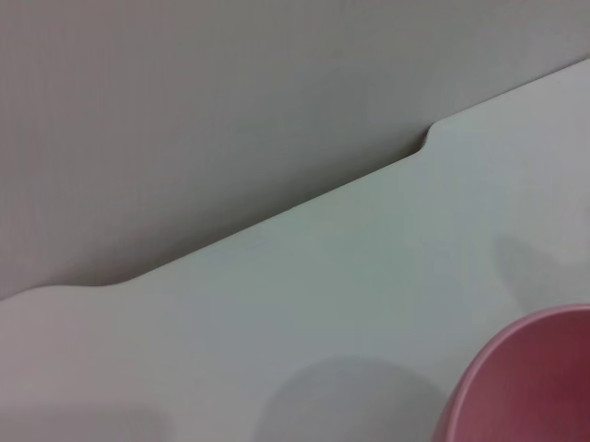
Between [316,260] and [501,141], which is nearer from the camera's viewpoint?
[316,260]

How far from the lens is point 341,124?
1.534ft

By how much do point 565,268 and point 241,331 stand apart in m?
0.282

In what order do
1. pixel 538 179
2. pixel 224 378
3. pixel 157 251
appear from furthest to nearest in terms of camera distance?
pixel 538 179 > pixel 157 251 > pixel 224 378

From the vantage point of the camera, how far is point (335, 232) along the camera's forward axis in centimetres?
45.3

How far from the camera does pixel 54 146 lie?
0.993ft

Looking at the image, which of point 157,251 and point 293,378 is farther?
point 157,251

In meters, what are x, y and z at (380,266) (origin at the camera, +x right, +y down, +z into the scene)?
(0.071, 0.034, 0.438)

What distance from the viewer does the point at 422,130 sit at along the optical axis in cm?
57.3

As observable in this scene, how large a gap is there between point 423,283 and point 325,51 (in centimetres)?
18.9

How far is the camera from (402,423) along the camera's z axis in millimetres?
355

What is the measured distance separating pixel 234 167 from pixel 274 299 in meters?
0.102

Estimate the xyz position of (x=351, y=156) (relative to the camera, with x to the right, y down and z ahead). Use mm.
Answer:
(58, -62, 517)

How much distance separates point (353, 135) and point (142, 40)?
24.2 centimetres

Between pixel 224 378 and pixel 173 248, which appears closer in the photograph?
pixel 224 378

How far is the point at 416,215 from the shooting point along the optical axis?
1.587ft

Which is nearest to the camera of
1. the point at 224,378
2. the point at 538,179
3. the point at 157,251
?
the point at 224,378

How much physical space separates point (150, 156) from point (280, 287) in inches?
5.19

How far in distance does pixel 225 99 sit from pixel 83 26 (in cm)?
11.0

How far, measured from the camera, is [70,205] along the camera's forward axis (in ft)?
1.115

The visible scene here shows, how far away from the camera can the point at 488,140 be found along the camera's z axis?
0.577 m

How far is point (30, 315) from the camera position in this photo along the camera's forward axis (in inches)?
14.07

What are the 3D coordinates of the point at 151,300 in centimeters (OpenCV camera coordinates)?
(-9.2, 5.2, 38.0)
